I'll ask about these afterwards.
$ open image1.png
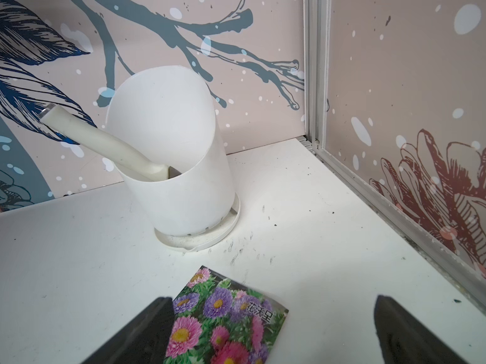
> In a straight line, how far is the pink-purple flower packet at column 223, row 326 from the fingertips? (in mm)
About 129 millimeters straight-line.
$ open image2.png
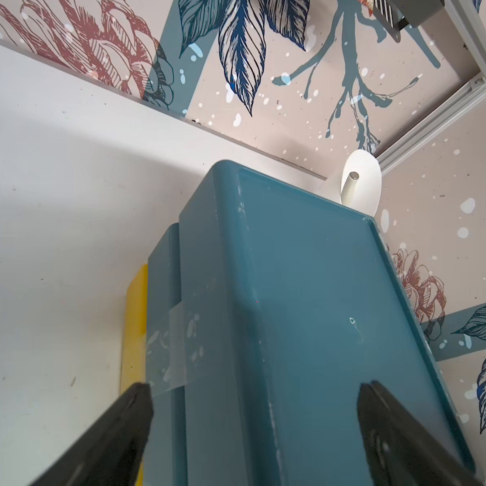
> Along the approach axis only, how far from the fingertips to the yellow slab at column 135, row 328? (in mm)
Something like 131 millimeters.
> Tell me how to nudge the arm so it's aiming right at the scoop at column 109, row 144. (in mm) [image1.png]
155 millimeters to the left and 32 millimeters up should do it.
